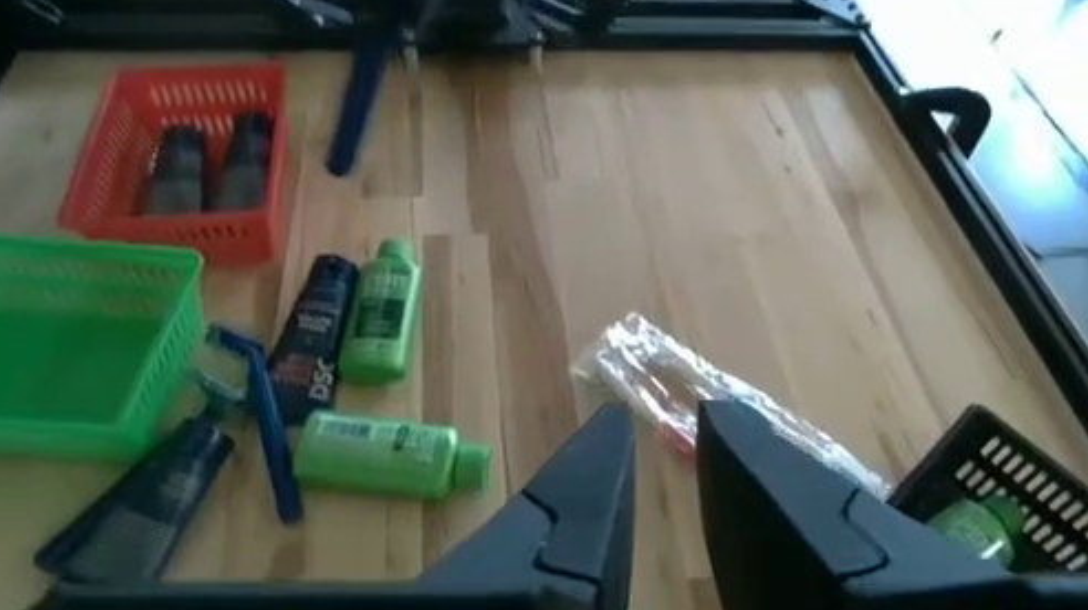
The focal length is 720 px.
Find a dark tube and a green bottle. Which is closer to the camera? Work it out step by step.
Dark tube: at (310, 343), depth ≈ 40.6 cm
Green bottle: at (379, 456), depth ≈ 36.3 cm
Comparison: 36.3 < 40.6
Closer to the camera: green bottle
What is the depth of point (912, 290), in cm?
50.7
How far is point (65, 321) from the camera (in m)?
0.413
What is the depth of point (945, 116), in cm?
62.3
